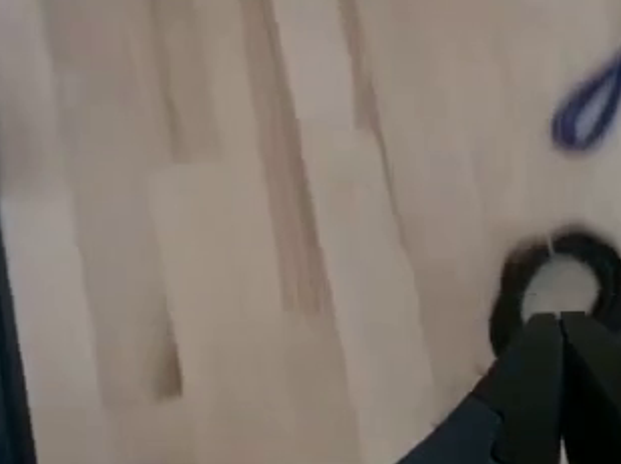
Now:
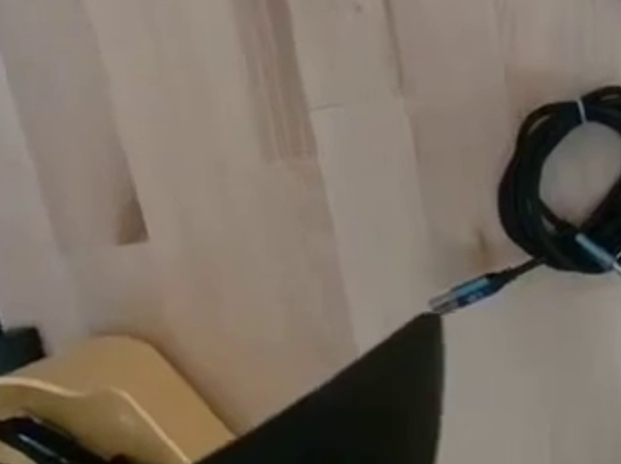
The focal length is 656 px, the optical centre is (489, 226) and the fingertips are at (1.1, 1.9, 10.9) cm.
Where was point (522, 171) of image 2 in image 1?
[506, 304]
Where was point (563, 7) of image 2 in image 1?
[530, 171]
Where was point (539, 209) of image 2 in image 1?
[525, 336]
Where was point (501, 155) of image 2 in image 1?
[489, 295]
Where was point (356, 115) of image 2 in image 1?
[367, 269]
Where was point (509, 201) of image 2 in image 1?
[498, 332]
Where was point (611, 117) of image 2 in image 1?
[576, 250]
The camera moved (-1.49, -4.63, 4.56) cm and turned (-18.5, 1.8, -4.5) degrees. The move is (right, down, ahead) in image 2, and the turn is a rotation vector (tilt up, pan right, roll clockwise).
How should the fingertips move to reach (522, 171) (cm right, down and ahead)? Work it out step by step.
Same point in image 1: (506, 304)
Lens distortion: small
Without the rotation = (506, 304) rotated by (18.5, -1.8, 4.5) degrees = (488, 90)
Disparity in y = 90 - 171 = -81 px
Pixels from centre = 90 - 226 = -136 px
Depth = (focal length · move down - pixels from centre · move ahead) / disparity = (656 · (-4.63) - (-136) · 4.56) / (-81) = (-3037.28 - (-620.16)) / (-81) = -2417.12 / (-81) = 29.8 cm
Right of the camera = (x - centre x) · depth / focal length = (522 - 489) · 29.8 / 656 = 1.5 cm
Down from the camera = (y - centre y) · depth / focal length = (171 - 226) · 29.8 / 656 = -2.5 cm
Offset = (right, down, depth) - fingertips = (1.5, -2.5, 29.8) - (1.1, 1.9, 10.9) = (0.4, -4.4, 18.9) cm
If I closed now, would that point be between the fingertips? no
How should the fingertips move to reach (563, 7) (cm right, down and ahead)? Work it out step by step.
Same point in image 1: (530, 171)
Lens distortion: small
Without the rotation = (530, 171) rotated by (18.5, -1.8, 4.5) degrees = (525, -53)
Disparity in y = -53 - 7 = -60 px
Pixels from centre = -53 - 226 = -279 px
Depth = (focal length · move down - pixels from centre · move ahead) / disparity = (656 · (-4.63) - (-279) · 4.56) / (-60) = (-3037.28 - (-1272.24)) / (-60) = -1765.04 / (-60) = 29.4 cm
Right of the camera = (x - centre x) · depth / focal length = (563 - 489) · 29.4 / 656 = 3.3 cm
Down from the camera = (y - centre y) · depth / focal length = (7 - 226) · 29.4 / 656 = -9.8 cm
Offset = (right, down, depth) - fingertips = (3.3, -9.8, 29.4) - (1.1, 1.9, 10.9) = (2.2, -11.7, 18.5) cm
If I closed now, would that point be between the fingertips? no
